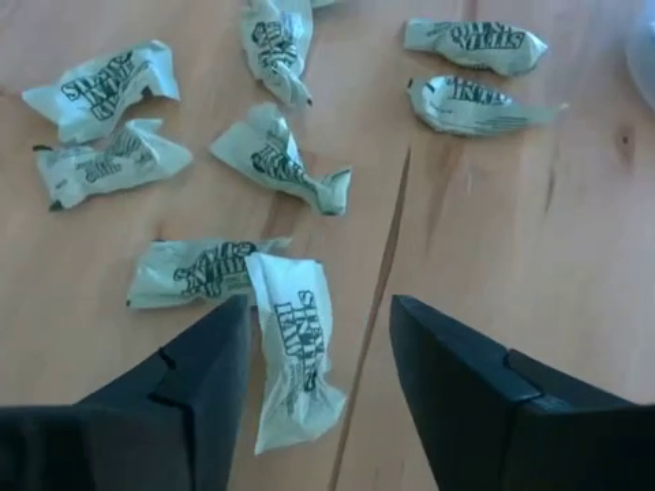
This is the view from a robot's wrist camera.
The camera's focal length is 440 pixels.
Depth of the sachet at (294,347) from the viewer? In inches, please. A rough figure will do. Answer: 5 inches
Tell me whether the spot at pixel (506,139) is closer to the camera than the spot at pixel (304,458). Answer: No
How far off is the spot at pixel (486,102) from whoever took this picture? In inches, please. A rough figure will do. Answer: 7 inches
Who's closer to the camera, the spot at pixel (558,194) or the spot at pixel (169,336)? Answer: The spot at pixel (169,336)
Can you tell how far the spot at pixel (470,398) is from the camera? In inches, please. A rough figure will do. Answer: 3 inches
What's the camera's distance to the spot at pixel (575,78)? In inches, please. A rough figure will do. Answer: 8 inches
